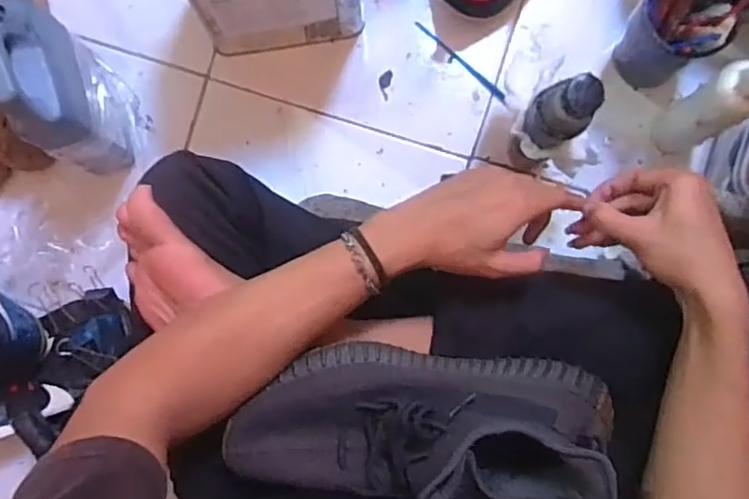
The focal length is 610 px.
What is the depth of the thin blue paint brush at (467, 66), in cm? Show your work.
Opposite edges: (417, 21), (511, 107)
True size across the line of sight ≈ 13.8 cm
Apparent size = √((511 - 417)² + (107 - 21)²) = 127 px
Depth = focal length × true size / apparent size = 610 × 13.8 / 127 = 66.3 cm
